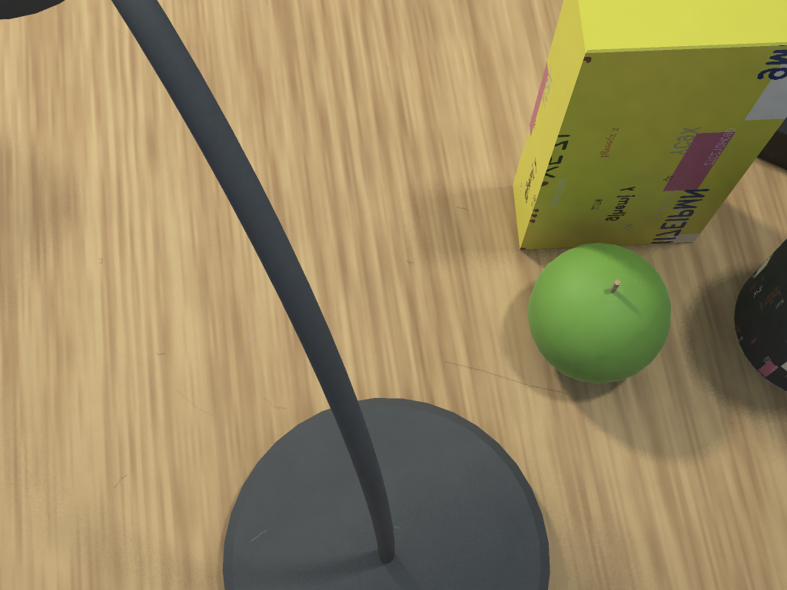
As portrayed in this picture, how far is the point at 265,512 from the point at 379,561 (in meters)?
0.056

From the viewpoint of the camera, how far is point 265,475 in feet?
1.504

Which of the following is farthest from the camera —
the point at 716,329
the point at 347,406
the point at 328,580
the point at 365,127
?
the point at 365,127

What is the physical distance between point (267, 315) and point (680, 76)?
0.773 ft

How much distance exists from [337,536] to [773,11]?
0.281 m

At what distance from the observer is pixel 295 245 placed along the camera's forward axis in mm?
518

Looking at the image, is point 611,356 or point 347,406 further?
point 611,356

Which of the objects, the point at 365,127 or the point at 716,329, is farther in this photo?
the point at 365,127

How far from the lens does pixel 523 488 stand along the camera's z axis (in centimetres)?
45.9

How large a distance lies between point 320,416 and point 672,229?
0.201m

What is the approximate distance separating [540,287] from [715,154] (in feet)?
0.317

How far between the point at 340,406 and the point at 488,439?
0.227 meters

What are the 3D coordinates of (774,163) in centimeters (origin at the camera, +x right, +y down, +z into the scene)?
(20.5, -7.1, 53.6)

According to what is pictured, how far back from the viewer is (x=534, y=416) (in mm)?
488

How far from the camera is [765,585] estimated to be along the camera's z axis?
46.2 cm

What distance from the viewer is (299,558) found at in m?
0.446

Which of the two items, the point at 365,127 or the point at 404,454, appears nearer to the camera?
the point at 404,454

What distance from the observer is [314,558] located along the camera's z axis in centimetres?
44.6

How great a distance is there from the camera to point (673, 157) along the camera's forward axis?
0.430 meters

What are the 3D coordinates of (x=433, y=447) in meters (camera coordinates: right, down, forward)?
(0.018, 0.071, 0.464)

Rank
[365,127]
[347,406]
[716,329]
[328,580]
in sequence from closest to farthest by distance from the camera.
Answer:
[347,406], [328,580], [716,329], [365,127]

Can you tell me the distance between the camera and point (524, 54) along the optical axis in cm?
56.0

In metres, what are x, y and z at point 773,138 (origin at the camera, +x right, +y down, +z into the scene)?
(0.198, -0.081, 0.519)
